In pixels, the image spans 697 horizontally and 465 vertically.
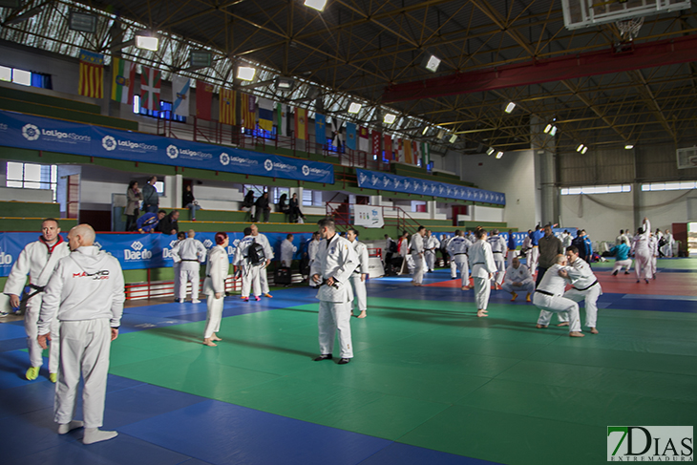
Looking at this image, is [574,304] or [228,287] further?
[228,287]

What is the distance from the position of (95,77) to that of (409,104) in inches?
814

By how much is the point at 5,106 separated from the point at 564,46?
2583cm

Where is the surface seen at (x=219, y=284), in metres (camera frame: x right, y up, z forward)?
(-2.19, -0.87, 7.75)

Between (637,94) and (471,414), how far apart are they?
32473mm

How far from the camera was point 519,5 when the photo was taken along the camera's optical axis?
809 inches

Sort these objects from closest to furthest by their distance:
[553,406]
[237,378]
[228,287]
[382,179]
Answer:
1. [553,406]
2. [237,378]
3. [228,287]
4. [382,179]

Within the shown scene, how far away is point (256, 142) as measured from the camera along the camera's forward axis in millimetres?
26859

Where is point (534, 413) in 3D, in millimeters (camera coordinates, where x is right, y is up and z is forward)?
(1852, -1809, 4562)

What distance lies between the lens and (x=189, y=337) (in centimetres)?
857

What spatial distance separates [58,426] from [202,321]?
5871mm

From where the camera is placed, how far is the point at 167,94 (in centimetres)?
2525

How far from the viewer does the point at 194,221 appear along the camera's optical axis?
646 inches

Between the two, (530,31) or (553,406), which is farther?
(530,31)

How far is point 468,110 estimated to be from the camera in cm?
3331

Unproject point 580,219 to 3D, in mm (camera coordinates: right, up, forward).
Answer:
(20903, 1207, 41312)

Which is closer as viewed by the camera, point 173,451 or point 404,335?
point 173,451

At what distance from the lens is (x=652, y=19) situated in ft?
70.2

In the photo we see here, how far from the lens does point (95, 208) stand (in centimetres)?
1869

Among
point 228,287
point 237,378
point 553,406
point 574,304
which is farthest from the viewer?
point 228,287

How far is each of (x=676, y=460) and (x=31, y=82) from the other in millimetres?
25411

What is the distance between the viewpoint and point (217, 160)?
19.4 meters

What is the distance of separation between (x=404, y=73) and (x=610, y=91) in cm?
1567
